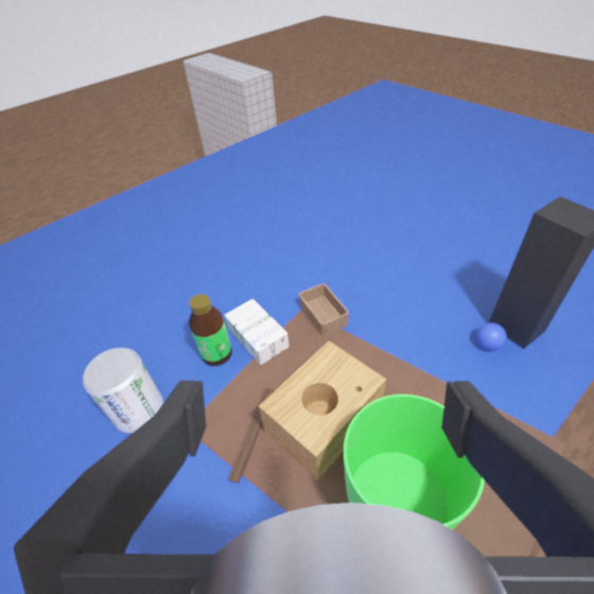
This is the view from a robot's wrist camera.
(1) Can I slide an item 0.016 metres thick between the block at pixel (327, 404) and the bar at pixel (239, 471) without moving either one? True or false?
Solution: false
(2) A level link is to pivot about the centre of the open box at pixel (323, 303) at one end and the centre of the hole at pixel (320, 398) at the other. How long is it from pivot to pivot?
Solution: 0.209 metres
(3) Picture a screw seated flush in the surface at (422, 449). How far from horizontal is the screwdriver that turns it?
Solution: 5°
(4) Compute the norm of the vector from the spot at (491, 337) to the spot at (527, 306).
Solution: 0.068 metres
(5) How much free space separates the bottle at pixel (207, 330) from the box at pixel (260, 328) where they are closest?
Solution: 0.016 metres
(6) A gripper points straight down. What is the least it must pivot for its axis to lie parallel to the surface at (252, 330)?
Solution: 90°
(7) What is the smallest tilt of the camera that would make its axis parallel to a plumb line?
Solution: 45°
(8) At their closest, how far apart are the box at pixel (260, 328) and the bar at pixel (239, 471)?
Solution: 0.045 metres
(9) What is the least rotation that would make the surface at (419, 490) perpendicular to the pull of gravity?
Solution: 0°
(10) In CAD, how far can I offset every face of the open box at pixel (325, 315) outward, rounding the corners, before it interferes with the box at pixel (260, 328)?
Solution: 0.058 metres
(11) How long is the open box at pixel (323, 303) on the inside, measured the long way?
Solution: 0.080 metres
